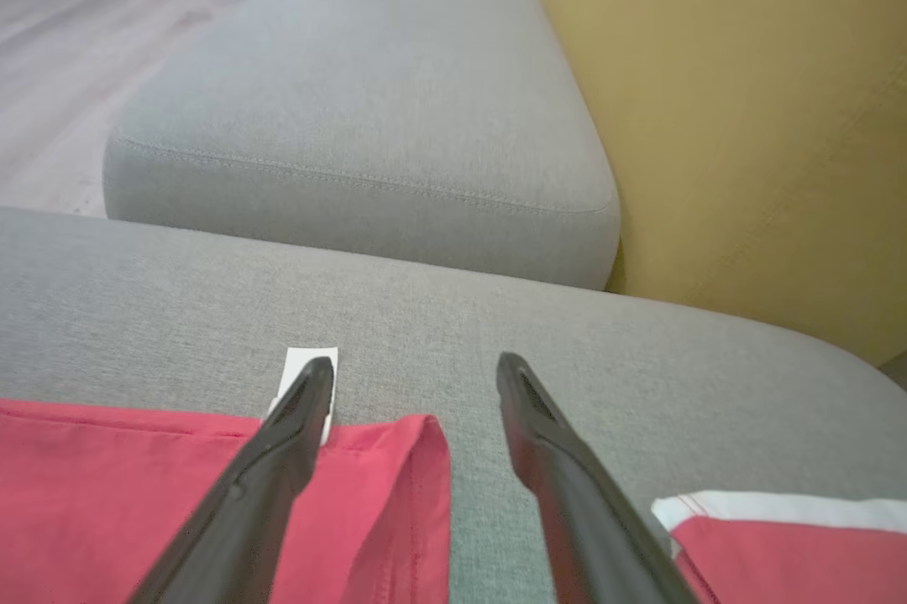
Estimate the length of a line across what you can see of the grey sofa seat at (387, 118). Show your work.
Physical size ≈ 50.2 cm
Endpoints: (147, 83), (602, 150)
Size in pixels = √((602 − 147)² + (150 − 83)²) = 460 px
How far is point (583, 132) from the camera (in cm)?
47.8
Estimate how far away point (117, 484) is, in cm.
15.0
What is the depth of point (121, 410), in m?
0.172
